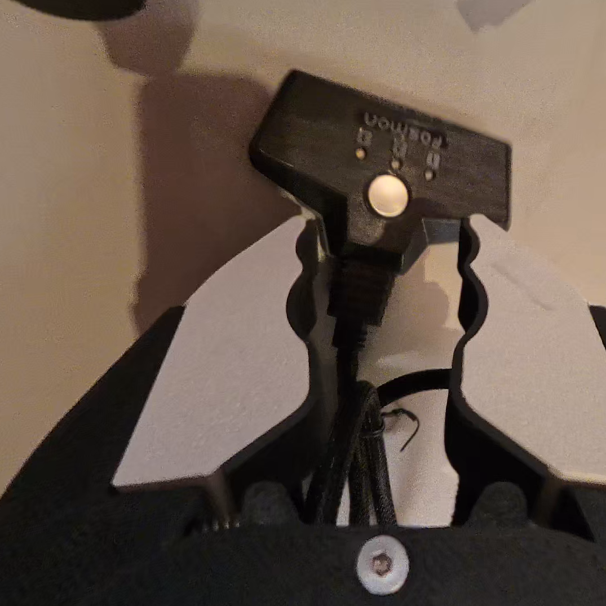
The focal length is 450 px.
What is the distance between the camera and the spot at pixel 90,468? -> approximately 74 mm
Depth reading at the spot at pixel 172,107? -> approximately 171 mm
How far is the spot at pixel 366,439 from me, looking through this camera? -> approximately 159 mm
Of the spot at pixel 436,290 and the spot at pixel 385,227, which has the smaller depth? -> the spot at pixel 385,227
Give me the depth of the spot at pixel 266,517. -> approximately 63 mm
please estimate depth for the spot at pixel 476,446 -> approximately 70 mm
